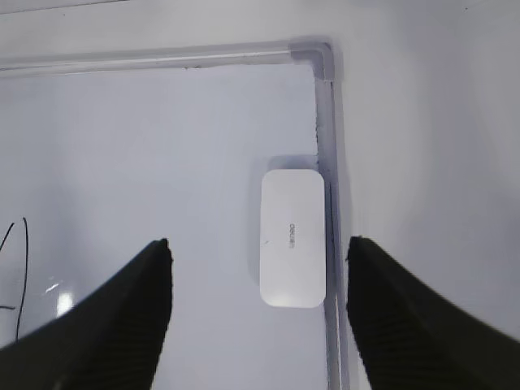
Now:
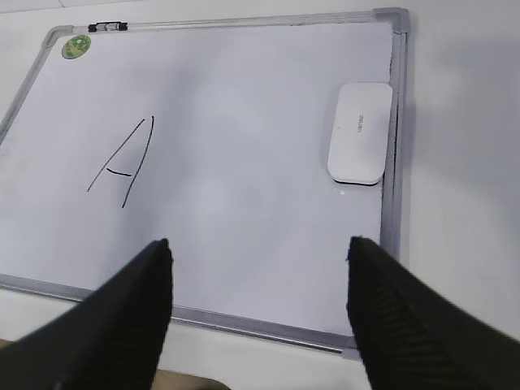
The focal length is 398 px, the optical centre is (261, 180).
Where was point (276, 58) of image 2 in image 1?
[176, 120]
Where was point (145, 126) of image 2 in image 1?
[18, 234]
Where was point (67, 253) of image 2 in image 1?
out of view
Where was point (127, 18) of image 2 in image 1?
out of view
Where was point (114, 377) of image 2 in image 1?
on the gripper
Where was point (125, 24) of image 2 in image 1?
out of view
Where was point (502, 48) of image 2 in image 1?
[441, 100]
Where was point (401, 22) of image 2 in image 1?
[324, 66]
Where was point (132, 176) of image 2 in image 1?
[16, 309]
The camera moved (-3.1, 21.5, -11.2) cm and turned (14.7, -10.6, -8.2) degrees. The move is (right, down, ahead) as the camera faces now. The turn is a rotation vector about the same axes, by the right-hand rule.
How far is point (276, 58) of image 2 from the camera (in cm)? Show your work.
Match in image 1: (176, 120)
Lens distortion: small
With the camera's turn undone = (176, 120) rotated by (-14.7, 10.6, 8.2) degrees = (253, 217)
Shift in y = 217 - 58 = 159 px
Pixels from centre = 217 - 180 = 37 px
Depth = (focal length * move down - pixels from centre * move ahead) / shift = (398 * 21.5 - 37 * (-11.2)) / 159 = (8557 - (-414.4)) / 159 = 8971.4 / 159 = 56.4 cm
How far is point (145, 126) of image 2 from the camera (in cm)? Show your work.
Match in image 1: (18, 234)
Lens distortion: small
With the camera's turn undone = (18, 234) rotated by (-14.7, 10.6, 8.2) degrees = (88, 304)
Shift in y = 304 - 126 = 178 px
Pixels from centre = 304 - 180 = 124 px
Depth = (focal length * move down - pixels from centre * move ahead) / shift = (398 * 21.5 - 124 * (-11.2)) / 178 = (8557 - (-1388.8)) / 178 = 9945.8 / 178 = 55.9 cm
